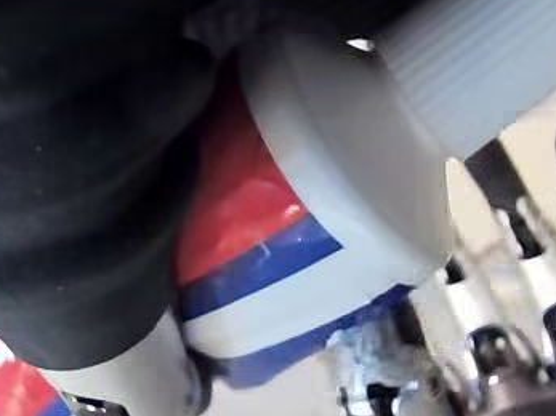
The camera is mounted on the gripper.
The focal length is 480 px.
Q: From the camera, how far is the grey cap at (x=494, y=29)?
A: Somewhere near 78 mm.
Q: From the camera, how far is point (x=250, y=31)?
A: Somewhere near 75 mm.
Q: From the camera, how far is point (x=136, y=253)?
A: Somewhere near 62 mm.
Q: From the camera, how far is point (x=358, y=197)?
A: Somewhere near 69 mm.
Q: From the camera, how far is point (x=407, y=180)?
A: Somewhere near 77 mm.
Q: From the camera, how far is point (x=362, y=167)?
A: Somewhere near 71 mm.
